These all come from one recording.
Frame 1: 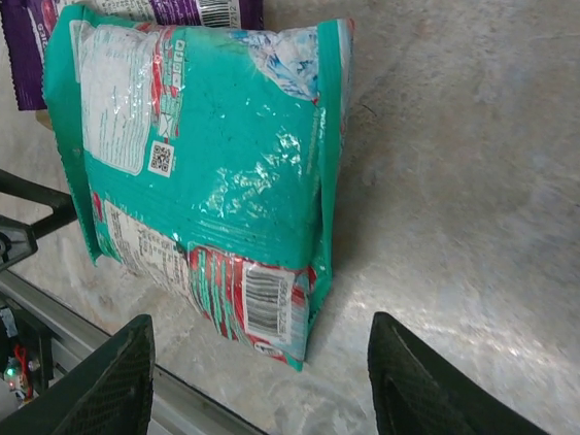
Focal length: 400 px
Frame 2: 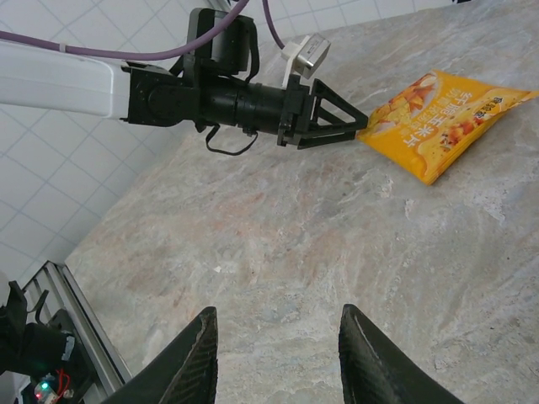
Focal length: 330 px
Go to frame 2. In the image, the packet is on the right.
